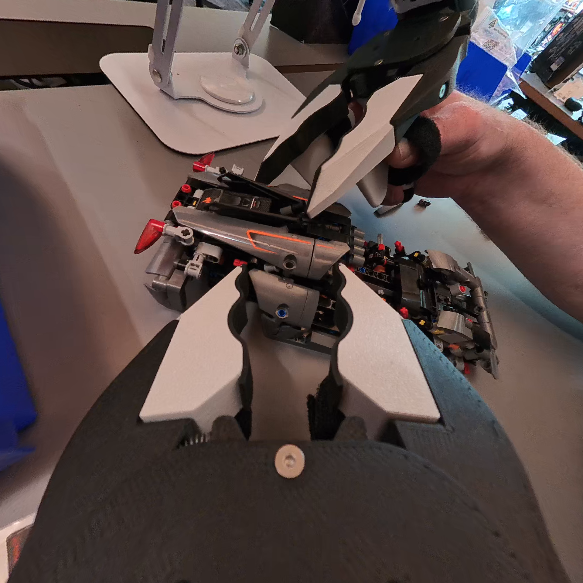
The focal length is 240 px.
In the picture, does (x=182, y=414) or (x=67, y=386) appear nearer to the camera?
(x=182, y=414)

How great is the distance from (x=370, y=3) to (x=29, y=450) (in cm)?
68.4

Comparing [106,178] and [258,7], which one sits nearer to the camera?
[106,178]

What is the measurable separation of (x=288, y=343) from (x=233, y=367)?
0.112 m

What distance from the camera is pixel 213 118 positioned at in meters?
0.269

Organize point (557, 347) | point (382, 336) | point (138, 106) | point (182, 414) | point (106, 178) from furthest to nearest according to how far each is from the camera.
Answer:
point (557, 347), point (138, 106), point (106, 178), point (382, 336), point (182, 414)

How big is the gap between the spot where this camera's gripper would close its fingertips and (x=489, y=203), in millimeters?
209

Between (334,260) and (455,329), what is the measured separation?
0.349 ft

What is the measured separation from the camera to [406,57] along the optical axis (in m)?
0.149

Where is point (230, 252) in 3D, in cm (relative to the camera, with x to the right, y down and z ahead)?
(-3.9, -2.5, 15.5)

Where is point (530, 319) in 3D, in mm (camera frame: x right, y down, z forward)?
(273, 32, 279)

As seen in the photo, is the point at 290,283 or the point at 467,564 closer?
the point at 467,564

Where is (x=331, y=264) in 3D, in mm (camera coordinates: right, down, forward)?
(24, -16, 144)

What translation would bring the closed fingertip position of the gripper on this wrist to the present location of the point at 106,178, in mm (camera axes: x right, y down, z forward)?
(-153, -77, 50)

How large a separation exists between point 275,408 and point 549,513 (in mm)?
223

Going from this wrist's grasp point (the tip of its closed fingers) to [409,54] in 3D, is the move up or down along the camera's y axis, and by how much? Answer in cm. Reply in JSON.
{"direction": "up", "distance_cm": 12.9}

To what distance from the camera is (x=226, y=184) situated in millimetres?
158

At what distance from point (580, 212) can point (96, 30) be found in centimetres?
53.5

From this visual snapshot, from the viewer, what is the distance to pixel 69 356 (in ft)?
0.466

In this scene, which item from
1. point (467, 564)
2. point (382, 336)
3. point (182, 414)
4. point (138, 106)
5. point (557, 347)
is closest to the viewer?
point (467, 564)

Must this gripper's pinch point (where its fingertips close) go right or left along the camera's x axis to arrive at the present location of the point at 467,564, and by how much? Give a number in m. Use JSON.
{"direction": "right", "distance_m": 0.027}

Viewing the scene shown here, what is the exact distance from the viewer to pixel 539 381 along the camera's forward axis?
0.240 m

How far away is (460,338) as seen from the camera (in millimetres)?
182

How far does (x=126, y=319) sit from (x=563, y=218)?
35.8 cm

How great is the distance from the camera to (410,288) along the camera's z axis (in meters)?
0.184

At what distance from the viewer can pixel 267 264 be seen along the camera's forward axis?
0.151 meters

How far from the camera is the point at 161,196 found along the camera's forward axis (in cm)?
21.0
